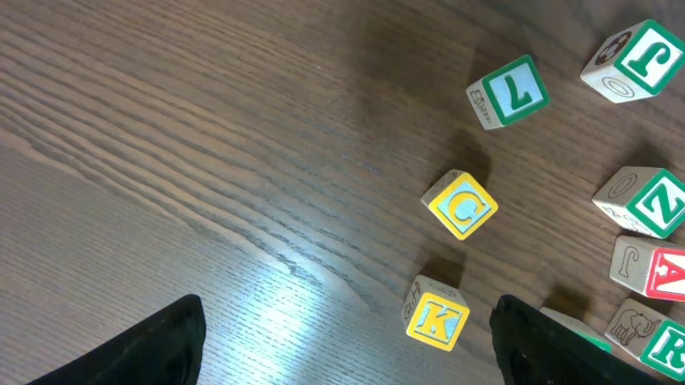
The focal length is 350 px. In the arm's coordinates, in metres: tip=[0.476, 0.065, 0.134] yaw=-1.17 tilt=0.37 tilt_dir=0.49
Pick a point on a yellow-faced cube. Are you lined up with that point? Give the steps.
Yellow-faced cube: at (457, 199)
Spot straight below the gripper: (350, 225)
Error right in the picture ≈ 0.061 m
Error up in the picture ≈ 0.022 m
Picture right, in the arm's axes = (cos(yaw), sin(yaw)) = (cos(-1.17), sin(-1.17)) = (0.390, -0.921)
Picture up, in the arm's axes = (-sin(yaw), cos(yaw)) = (0.921, 0.390)
Move = error right · picture right + error up · picture up = 0.061 · (0.390, -0.921) + 0.022 · (0.921, 0.390) = (0.044, -0.048) m
Goal = tip + move = (0.476, 0.065) + (0.044, -0.048) = (0.520, 0.017) m
Distance to move = √(0.044² + (-0.048)²) = 0.065 m
Lined up (within 0.02 m)? 0.065 ≥ 0.02, so no
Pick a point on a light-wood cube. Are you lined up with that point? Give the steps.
Light-wood cube: at (507, 95)
Spot straight below the gripper: (350, 225)
Error right in the picture ≈ 0.086 m
Error up in the picture ≈ 0.080 m
Picture right, in the arm's axes = (cos(yaw), sin(yaw)) = (cos(-1.17), sin(-1.17)) = (0.390, -0.921)
Picture up, in the arm's axes = (-sin(yaw), cos(yaw)) = (0.921, 0.390)
Move = error right · picture right + error up · picture up = 0.086 · (0.390, -0.921) + 0.080 · (0.921, 0.390) = (0.107, -0.048) m
Goal = tip + move = (0.476, 0.065) + (0.107, -0.048) = (0.583, 0.017) m
Distance to move = √(0.107² + (-0.048)²) = 0.117 m
Lined up (within 0.02 m)? 0.117 ≥ 0.02, so no
